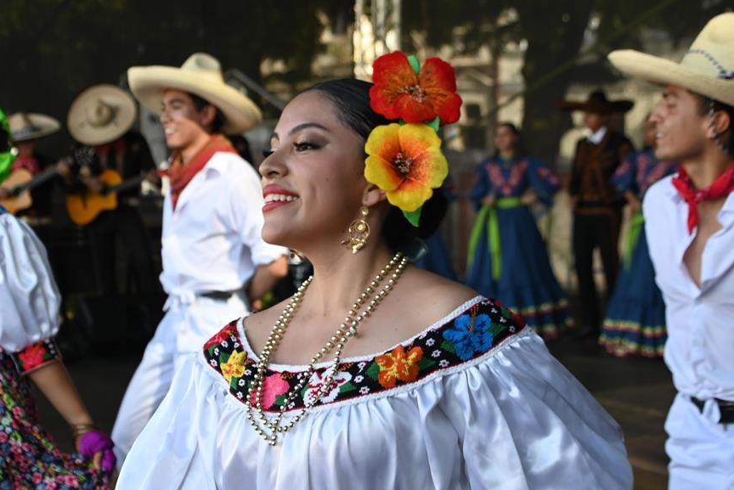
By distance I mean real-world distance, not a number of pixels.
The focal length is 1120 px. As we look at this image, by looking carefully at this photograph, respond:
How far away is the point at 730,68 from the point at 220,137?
7.17 feet

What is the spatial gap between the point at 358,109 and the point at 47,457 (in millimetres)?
1811

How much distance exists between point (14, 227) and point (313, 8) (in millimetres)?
8938

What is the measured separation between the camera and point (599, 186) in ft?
31.8

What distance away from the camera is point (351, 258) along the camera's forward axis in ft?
7.36

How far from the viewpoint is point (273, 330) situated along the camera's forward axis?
7.45ft

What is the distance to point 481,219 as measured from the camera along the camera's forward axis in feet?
34.2

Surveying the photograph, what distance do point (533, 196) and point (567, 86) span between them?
253 cm

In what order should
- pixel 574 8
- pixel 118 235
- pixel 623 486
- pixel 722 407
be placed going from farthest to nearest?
pixel 574 8
pixel 118 235
pixel 722 407
pixel 623 486

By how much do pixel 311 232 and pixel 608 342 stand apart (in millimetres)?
7294

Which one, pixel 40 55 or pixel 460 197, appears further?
pixel 460 197

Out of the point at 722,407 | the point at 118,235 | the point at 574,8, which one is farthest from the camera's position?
the point at 574,8

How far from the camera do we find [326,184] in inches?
85.4

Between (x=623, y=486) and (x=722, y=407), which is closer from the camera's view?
(x=623, y=486)

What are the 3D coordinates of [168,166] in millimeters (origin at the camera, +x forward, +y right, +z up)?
(4867, -862, 343)

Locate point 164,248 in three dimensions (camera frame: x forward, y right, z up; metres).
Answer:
(4.72, -0.85, -0.01)

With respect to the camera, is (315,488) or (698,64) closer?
(315,488)

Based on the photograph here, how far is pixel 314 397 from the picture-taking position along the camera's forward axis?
2092 millimetres

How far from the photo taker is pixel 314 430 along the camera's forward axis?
2.05m

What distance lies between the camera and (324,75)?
12240 mm

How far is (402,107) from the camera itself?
213 cm

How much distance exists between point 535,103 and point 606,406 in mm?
5820

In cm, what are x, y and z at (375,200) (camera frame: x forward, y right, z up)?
(221, 2, 9)
